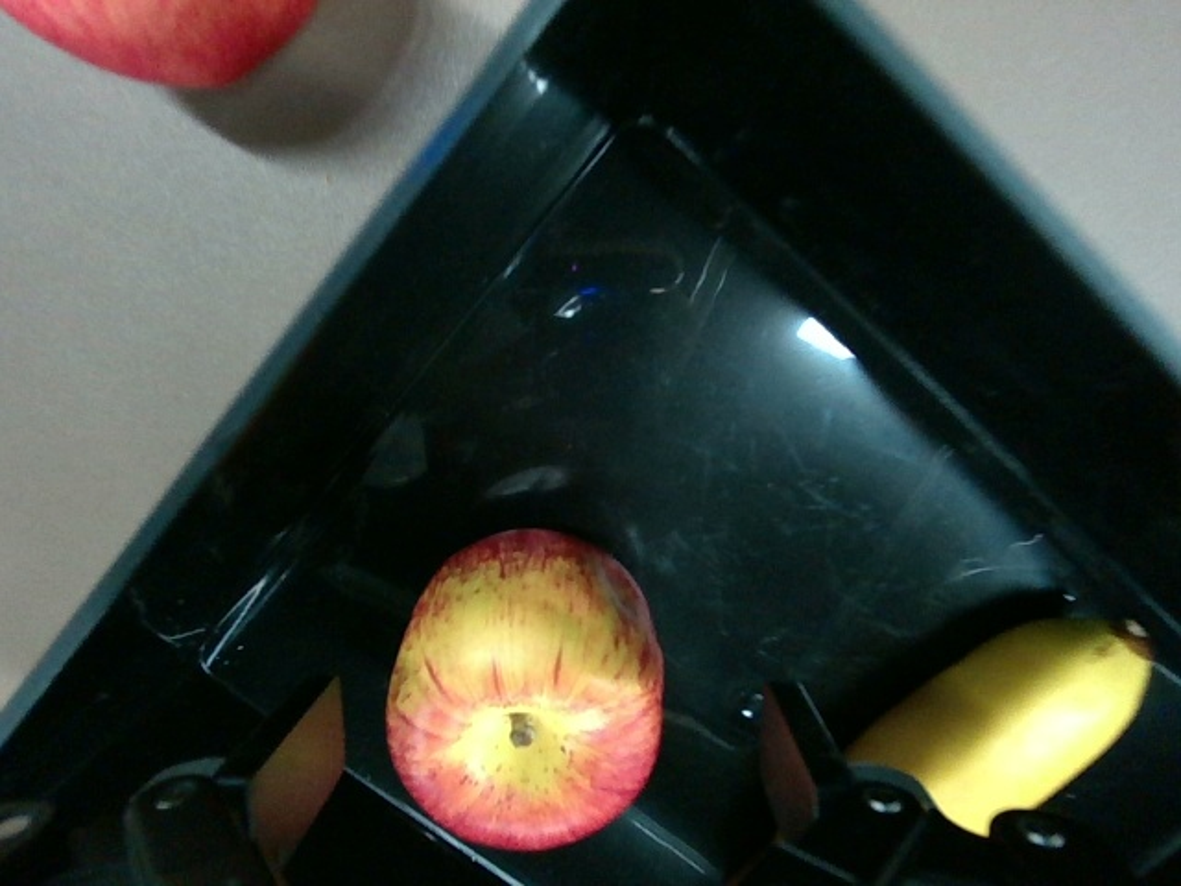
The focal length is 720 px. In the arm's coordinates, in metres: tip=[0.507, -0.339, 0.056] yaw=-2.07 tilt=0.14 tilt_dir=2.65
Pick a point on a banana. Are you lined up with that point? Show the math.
Banana: pixel (1002, 730)
Going straight down, the gripper lands at: (551, 721)
Offset right in the image ≈ 0.123 m
Offset up in the image ≈ -0.025 m
Image right, in the arm's axes = (cos(yaw), sin(yaw)) = (cos(-2.07), sin(-2.07)) = (-0.479, -0.878)
Image up, in the arm's axes = (-sin(yaw), cos(yaw)) = (0.878, -0.479)
Move = offset right × image right + offset up × image up = 0.123 × (-0.479, -0.878) + (-0.025) × (0.878, -0.479) = (-0.081, -0.096) m
New position = tip + move = (0.507, -0.339) + (-0.081, -0.096) = (0.426, -0.435) m
Distance to move = √((-0.081)² + (-0.096)²) = 0.126 m
Lined up (within 0.02 m)? 0.126 ≥ 0.02, so no
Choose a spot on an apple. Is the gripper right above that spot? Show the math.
Apple: pixel (526, 687)
Going straight down, the gripper lands at: (551, 721)
Offset right in the image ≈ -0.005 m
Offset up in the image ≈ 0.012 m
Image right, in the arm's axes = (cos(yaw), sin(yaw)) = (cos(-2.07), sin(-2.07)) = (-0.479, -0.878)
Image up, in the arm's axes = (-sin(yaw), cos(yaw)) = (0.878, -0.479)
Move = offset right × image right + offset up × image up = -0.005 × (-0.479, -0.878) + 0.012 × (0.878, -0.479) = (0.013, -0.001) m
New position = tip + move = (0.507, -0.339) + (0.013, -0.001) = (0.520, -0.340) m
Distance to move = √(0.013² + (-0.001)²) = 0.013 m
Lined up (within 0.02 m)? 0.013 < 0.02, so yes
